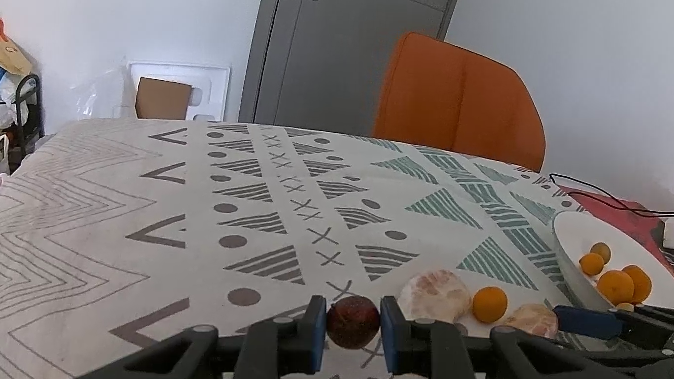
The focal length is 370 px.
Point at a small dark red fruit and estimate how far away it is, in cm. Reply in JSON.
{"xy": [352, 319], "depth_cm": 12.8}
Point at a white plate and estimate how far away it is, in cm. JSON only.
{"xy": [576, 232], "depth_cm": 35.0}
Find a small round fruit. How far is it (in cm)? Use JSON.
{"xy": [488, 305], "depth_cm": 22.9}
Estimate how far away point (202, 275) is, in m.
0.20
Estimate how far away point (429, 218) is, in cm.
33.0
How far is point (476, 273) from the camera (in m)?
0.28
